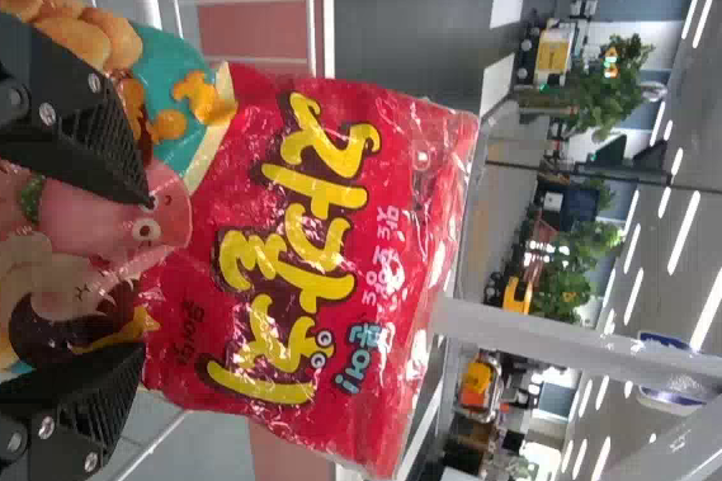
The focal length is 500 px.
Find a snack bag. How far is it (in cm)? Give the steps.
Location: (281, 272)
Endpoints: (146, 385), (228, 64)
Apparent size = sqrt((228 - 146)^2 + (385 - 64)^2) = 331 px
Actual size: about 12.4 cm
Distance = focal length * actual size / apparent size = 500 * 12.4 / 331 = 18.7 cm
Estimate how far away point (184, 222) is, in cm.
17.5
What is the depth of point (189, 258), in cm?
18.0
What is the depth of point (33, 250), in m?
0.17
